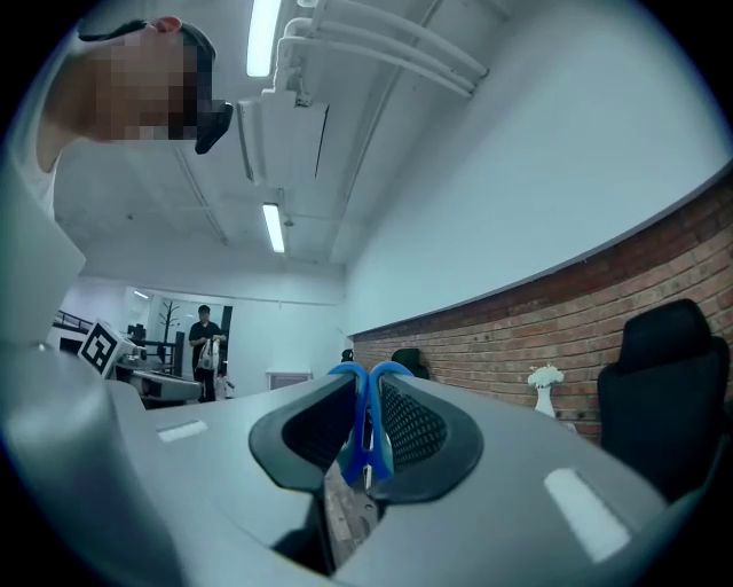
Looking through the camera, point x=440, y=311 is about 1.20 m away.
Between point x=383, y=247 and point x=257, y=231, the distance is 2.65 m.
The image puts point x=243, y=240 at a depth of 3.24 m.
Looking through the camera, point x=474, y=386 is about 0.90 m away.
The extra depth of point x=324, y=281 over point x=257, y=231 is 0.87 m.
